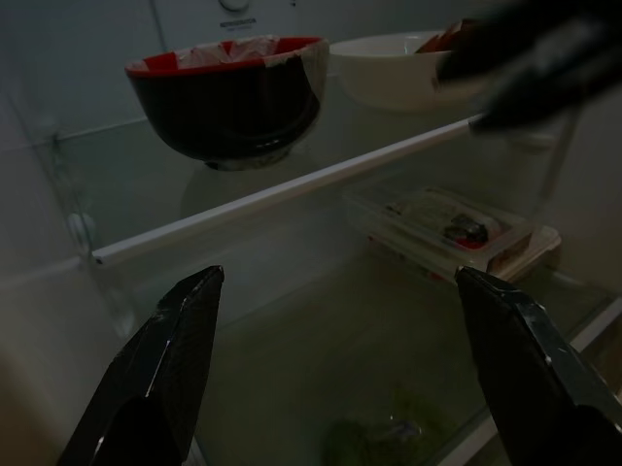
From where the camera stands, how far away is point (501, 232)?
44.1 cm

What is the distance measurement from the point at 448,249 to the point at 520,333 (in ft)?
1.21

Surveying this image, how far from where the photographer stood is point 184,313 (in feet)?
0.26

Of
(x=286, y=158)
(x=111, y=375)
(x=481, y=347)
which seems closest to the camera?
(x=111, y=375)

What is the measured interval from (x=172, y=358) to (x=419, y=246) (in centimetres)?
42.4

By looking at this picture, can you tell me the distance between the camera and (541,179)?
1.534ft

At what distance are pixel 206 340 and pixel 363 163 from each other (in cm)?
21.5

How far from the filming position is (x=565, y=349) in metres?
0.07

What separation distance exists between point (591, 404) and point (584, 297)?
0.49 m

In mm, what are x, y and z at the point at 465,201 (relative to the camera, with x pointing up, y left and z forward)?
(36, -188, 496)

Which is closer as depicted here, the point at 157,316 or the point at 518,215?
the point at 157,316

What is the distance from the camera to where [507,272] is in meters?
0.43

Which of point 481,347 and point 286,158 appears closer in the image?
point 481,347

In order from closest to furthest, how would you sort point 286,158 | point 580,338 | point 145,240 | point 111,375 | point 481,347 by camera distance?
point 111,375 → point 481,347 → point 145,240 → point 286,158 → point 580,338

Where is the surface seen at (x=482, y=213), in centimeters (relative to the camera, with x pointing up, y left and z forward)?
(2.0, -19.7, 46.6)

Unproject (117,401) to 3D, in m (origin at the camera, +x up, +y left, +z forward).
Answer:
(-0.028, 0.032, 0.064)

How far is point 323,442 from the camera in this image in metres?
0.45

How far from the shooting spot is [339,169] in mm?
274

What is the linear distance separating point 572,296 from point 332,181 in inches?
14.83

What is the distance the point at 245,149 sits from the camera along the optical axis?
26.2 centimetres

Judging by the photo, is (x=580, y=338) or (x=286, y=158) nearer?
(x=286, y=158)

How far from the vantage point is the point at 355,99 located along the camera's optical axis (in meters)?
0.35

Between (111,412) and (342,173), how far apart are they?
0.756 ft
